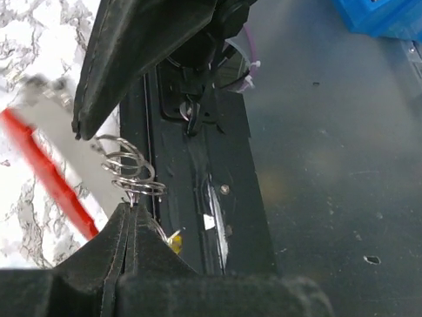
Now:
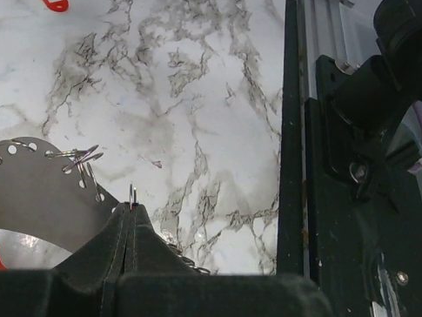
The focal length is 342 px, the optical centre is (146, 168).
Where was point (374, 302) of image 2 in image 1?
[205, 214]
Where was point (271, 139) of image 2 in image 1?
hidden
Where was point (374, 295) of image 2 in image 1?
[205, 209]
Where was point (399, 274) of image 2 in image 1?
[223, 187]
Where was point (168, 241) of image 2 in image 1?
[27, 227]
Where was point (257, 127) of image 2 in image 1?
hidden
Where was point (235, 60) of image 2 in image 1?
[67, 29]
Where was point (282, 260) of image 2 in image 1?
hidden
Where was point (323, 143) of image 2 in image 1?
[158, 90]
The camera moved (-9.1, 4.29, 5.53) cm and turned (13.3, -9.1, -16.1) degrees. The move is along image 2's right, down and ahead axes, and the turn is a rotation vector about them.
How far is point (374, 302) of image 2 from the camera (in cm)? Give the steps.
In image 1: (205, 214)
Lens distortion: small
Without the rotation = (205, 214) rotated by (-13.3, 9.1, 16.1) degrees = (240, 327)
Shift in x = 240 − 374 = -134 px
Pixels from centre = 240 − 146 = 94 px
Depth = (focal length × move right − pixels from centre × move ahead) ÷ shift = (342 × (-9.1) − 94 × 5.53) ÷ (-134) = (-3112.2 − 519.82) ÷ (-134) = -3632.02 ÷ (-134) = 27.1 cm
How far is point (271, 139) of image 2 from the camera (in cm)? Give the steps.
In image 1: hidden, so can't triangulate
Estimated depth ≈ 32.6 cm
